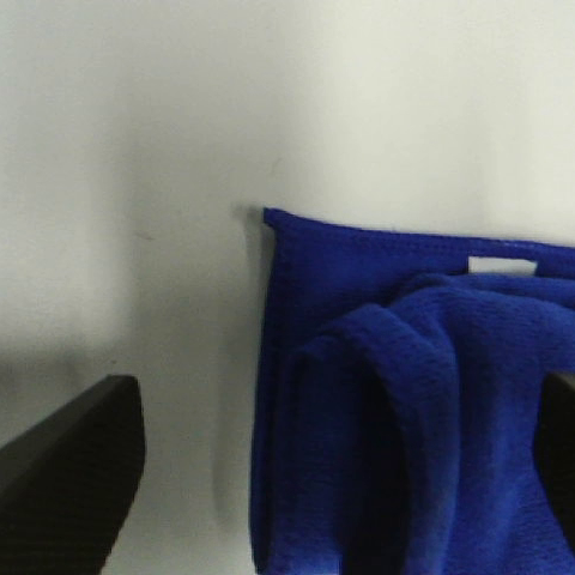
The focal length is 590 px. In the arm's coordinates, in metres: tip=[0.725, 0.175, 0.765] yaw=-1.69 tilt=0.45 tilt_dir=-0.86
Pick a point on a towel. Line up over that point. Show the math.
Towel: pixel (439, 397)
Going straight down, the gripper lands at: (317, 396)
Offset right in the picture ≈ 0.023 m
Offset up in the picture ≈ 0.003 m
Picture right, in the arm's axes = (cos(yaw), sin(yaw)) = (cos(-1.69), sin(-1.69)) = (-0.119, -0.993)
Picture up, in the arm's axes = (-sin(yaw), cos(yaw)) = (0.993, -0.119)
Move = offset right × picture right + offset up × picture up = 0.023 × (-0.119, -0.993) + 0.003 × (0.993, -0.119) = (0.000, -0.023) m
New position = tip + move = (0.725, 0.175) + (0.000, -0.023) = (0.725, 0.152) m
Distance to move = √(0.000² + (-0.023)²) = 0.023 m
Lined up to begin with (within 0.02 m)? 0.023 ≥ 0.02, so no
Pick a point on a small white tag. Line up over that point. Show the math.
Small white tag: pixel (501, 265)
Going straight down, the gripper lands at: (317, 396)
Offset right in the picture ≈ 0.065 m
Offset up in the picture ≈ 0.030 m
Picture right, in the arm's axes = (cos(yaw), sin(yaw)) = (cos(-1.69), sin(-1.69)) = (-0.119, -0.993)
Picture up, in the arm's axes = (-sin(yaw), cos(yaw)) = (0.993, -0.119)
Move = offset right × picture right + offset up × picture up = 0.065 × (-0.119, -0.993) + 0.030 × (0.993, -0.119) = (0.022, -0.068) m
New position = tip + move = (0.725, 0.175) + (0.022, -0.068) = (0.747, 0.107) m
Distance to move = √(0.022² + (-0.068)²) = 0.071 m
Lined up to begin with (within 0.02 m)? 0.071 ≥ 0.02, so no
